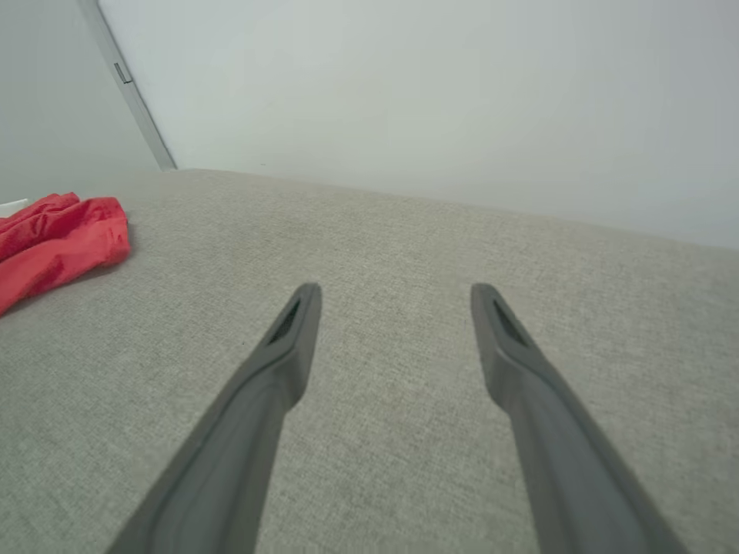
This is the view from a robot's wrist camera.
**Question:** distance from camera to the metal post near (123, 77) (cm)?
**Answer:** about 71.1 centimetres

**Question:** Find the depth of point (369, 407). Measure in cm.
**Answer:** about 18.1 centimetres

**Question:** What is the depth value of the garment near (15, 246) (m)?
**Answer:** about 0.340 metres

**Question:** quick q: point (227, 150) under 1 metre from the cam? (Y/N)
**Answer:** Y

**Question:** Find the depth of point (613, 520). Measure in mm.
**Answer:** about 51 millimetres

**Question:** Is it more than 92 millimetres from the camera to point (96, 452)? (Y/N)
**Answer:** Y

